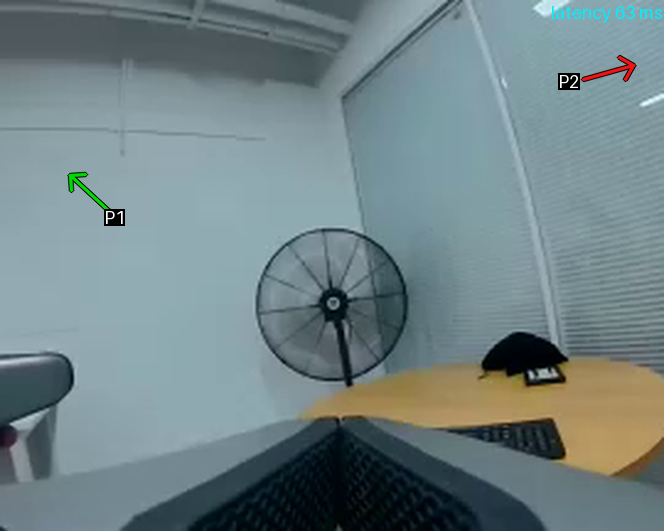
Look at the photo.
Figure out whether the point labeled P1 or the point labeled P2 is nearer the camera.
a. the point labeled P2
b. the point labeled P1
a.
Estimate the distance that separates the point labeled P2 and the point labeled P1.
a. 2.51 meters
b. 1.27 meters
a.
